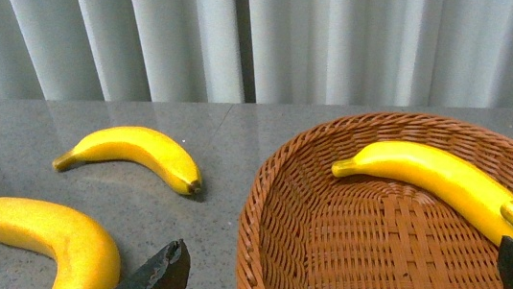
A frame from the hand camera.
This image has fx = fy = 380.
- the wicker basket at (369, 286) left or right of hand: right
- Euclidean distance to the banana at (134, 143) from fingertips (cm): 38.5
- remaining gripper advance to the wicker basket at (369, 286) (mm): 120
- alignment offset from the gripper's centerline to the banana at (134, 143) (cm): left by 19.6, down by 12.7
